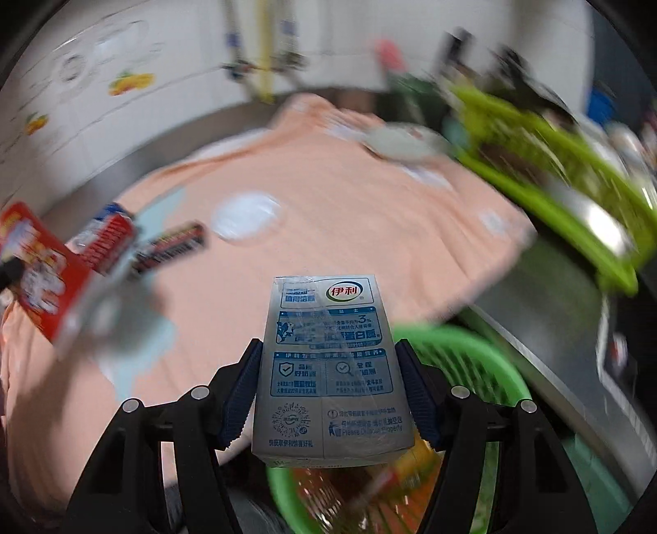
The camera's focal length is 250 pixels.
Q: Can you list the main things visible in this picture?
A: In view are a gripper, a white and blue carton, a peach cloth, a round green basket, a lime green rack, some red packages and a tiled wall.
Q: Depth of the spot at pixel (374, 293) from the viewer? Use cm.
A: 14.2
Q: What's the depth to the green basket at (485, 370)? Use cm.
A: 23.2
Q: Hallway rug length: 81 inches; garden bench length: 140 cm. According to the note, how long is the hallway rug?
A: The hallway rug is 81 inches long.
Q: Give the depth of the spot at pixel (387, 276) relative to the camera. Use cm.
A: 25.6
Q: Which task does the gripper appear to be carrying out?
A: It appears to be moving a small carton between a green basket and a cloth-covered counter.
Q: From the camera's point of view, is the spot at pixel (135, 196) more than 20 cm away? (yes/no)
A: Yes
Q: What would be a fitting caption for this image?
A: A black gripper holds up a white and blue carton above a cluttered kitchen counter.
